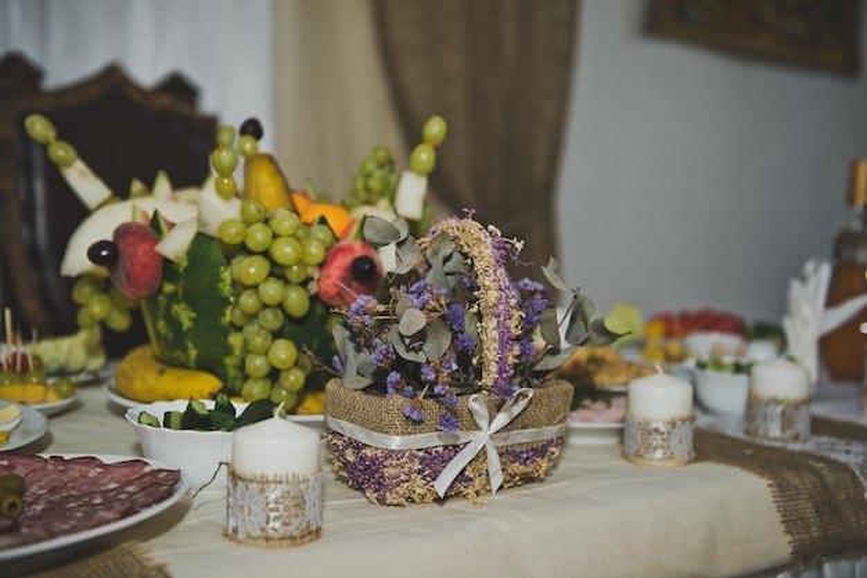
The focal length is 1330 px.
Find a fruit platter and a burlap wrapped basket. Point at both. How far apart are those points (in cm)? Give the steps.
Fruit platter: pixel (233, 265), depth ≈ 125.3 cm
Burlap wrapped basket: pixel (420, 469), depth ≈ 108.4 cm
Gap in the image plane ≈ 24.6 cm
Depth gap = 125.3 - 108.4 = 16.9 cm
Total distance = √(gap in the image plane² + depth gap²) = √(24.6² + 16.9²) = 29.8 cm
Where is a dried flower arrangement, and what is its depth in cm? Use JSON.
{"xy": [450, 356], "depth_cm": 109.3}
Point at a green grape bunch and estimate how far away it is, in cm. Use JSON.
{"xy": [273, 293], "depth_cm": 122.5}
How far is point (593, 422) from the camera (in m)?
1.307
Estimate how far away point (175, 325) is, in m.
1.317
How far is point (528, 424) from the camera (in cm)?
113.4
